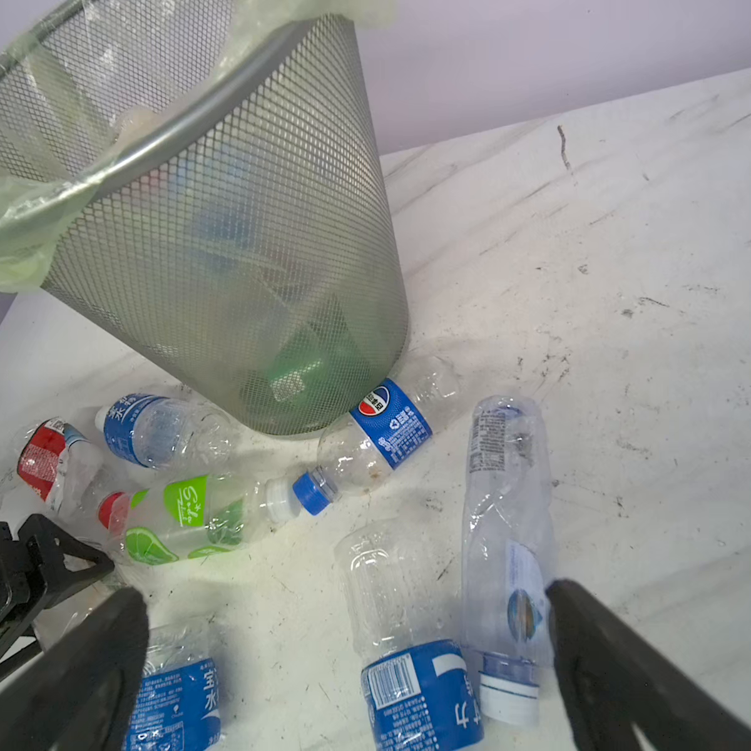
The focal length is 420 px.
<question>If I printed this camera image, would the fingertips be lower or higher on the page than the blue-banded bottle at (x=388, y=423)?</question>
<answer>lower</answer>
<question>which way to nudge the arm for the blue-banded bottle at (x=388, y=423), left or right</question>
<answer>right</answer>
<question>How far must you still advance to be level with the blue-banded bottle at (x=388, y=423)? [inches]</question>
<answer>8.0 inches</answer>
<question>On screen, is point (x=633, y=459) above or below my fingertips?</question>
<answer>above</answer>
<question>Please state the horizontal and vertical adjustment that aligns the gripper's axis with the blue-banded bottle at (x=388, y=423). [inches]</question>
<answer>right: 1.5 inches and down: 3.7 inches</answer>
